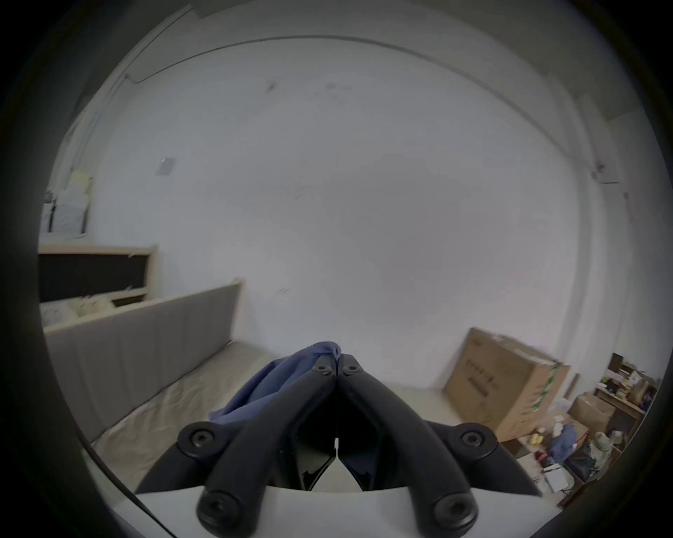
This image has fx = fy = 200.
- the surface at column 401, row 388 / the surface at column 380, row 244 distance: 0.931 m.
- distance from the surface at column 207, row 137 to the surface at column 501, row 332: 2.700 m.
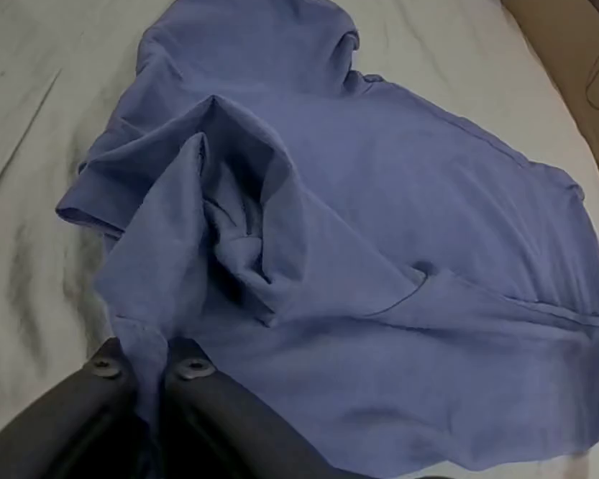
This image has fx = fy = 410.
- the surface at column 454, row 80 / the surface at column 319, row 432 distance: 0.444 m.
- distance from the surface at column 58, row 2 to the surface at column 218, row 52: 0.139 m.
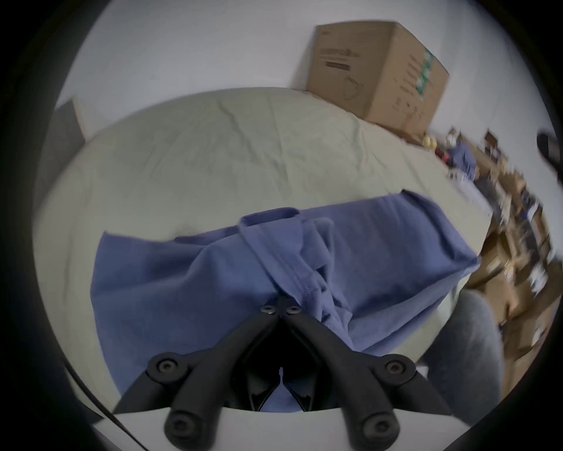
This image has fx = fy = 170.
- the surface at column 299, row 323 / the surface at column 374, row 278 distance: 0.114 m.
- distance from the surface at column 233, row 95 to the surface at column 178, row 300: 0.837 m.
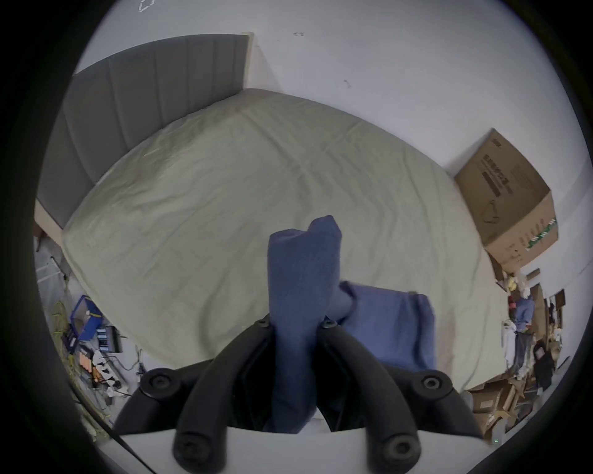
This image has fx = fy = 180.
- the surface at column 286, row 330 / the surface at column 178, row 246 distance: 0.267 m.
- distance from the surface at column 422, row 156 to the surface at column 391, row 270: 0.889 m.
